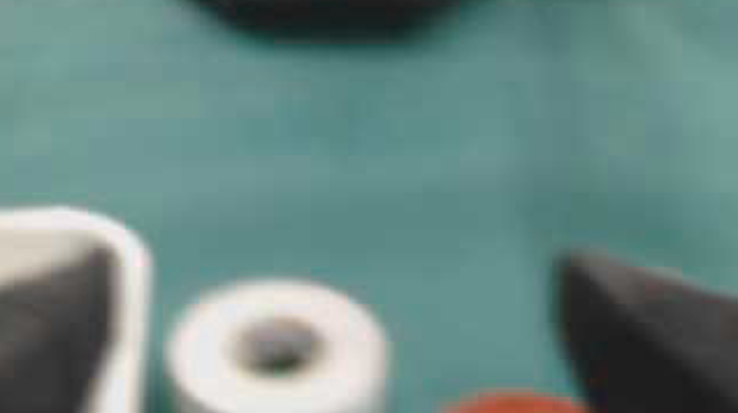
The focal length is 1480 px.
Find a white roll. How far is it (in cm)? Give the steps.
Location: (279, 363)
Opposite edges: (170, 372), (386, 372)
Span in pixels = 386 - 170 = 216 px
Actual span ≈ 7.7 cm
Depth = focal length * actual span / span in pixels = 1480 * 7.7 / 216 = 52.8 cm
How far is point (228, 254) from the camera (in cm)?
61.1
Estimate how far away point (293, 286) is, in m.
0.567
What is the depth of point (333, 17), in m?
0.767
